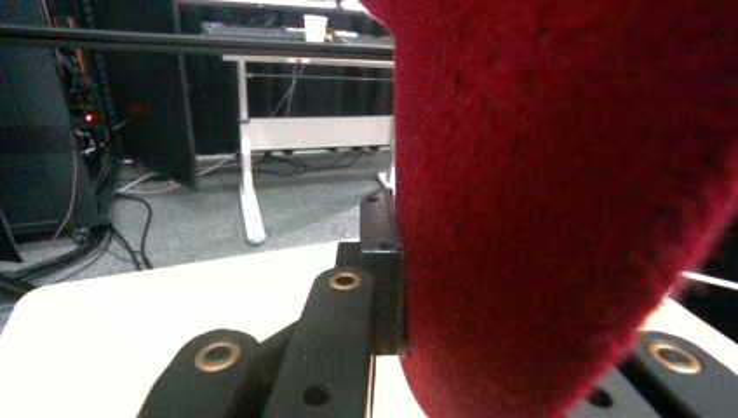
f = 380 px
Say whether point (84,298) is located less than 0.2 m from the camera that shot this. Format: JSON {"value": false}
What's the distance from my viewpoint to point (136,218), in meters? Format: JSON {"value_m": 1.512}
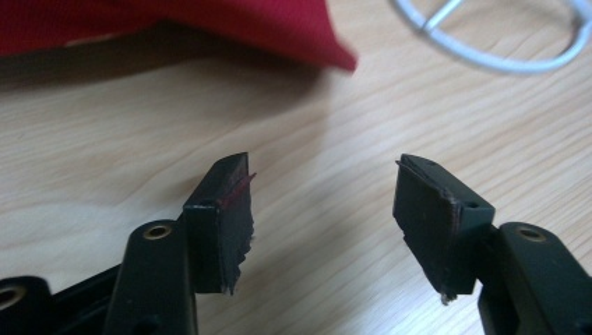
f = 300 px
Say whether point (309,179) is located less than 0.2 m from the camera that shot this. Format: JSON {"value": true}
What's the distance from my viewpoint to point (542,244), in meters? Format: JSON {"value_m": 0.062}
